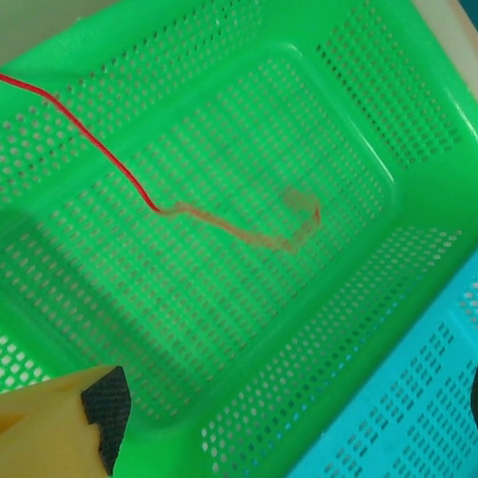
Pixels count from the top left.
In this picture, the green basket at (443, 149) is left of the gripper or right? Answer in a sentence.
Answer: Relative to the end effector, the green basket at (443, 149) falls on the right.
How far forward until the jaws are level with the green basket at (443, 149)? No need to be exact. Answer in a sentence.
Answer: The remaining forward travel before the fingers are even with the green basket at (443, 149) is 0.25m.
